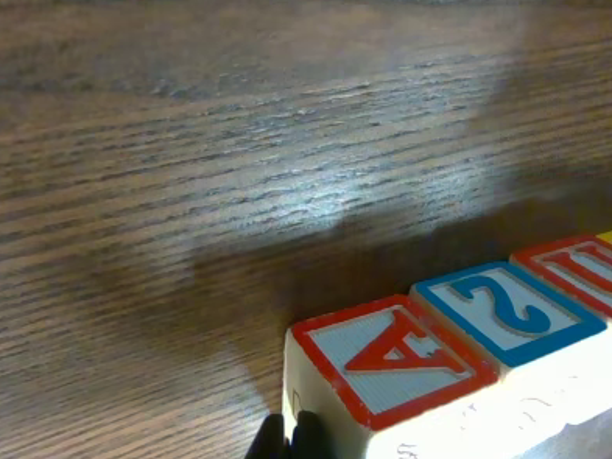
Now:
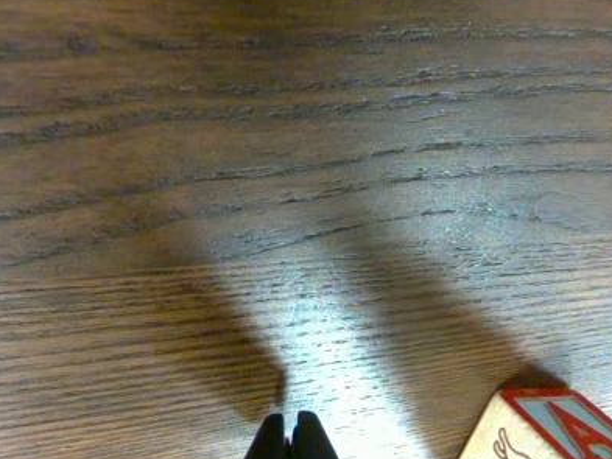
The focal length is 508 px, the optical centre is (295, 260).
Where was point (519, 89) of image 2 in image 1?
out of view
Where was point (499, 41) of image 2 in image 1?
out of view
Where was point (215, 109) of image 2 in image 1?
out of view
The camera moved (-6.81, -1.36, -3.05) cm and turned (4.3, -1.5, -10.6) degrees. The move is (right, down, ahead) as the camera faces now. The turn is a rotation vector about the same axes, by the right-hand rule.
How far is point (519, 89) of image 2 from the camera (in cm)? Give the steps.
Match in image 1: out of view, so can't triangulate
Depth by eye ≈ 8.2 cm
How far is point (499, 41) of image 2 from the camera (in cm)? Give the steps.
Match in image 1: out of view, so can't triangulate
Depth by eye ≈ 7.7 cm
